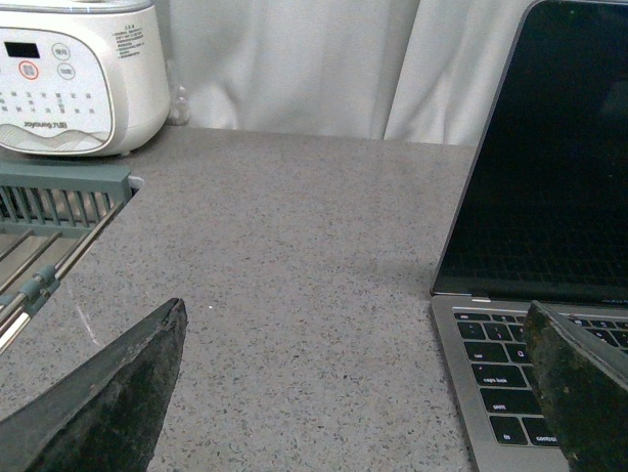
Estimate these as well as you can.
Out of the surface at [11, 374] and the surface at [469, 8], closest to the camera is the surface at [11, 374].
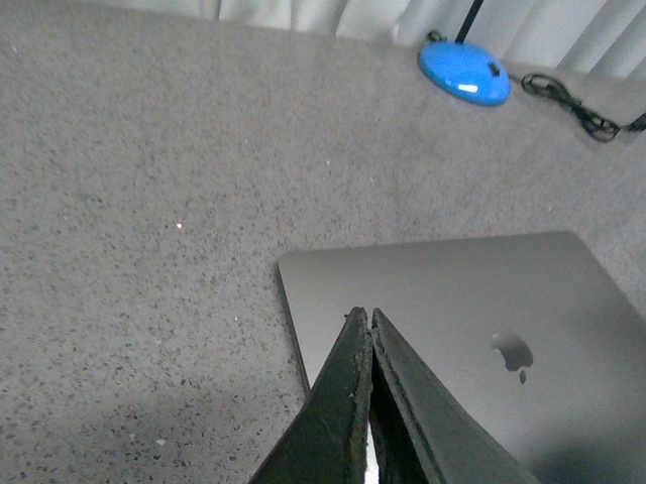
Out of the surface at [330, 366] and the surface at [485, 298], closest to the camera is the surface at [330, 366].
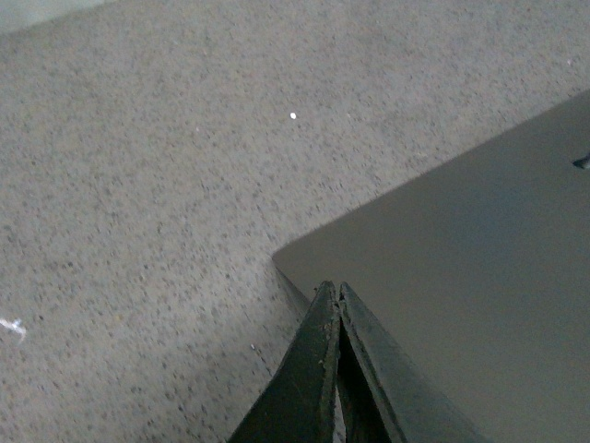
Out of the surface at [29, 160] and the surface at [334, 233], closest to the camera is the surface at [334, 233].
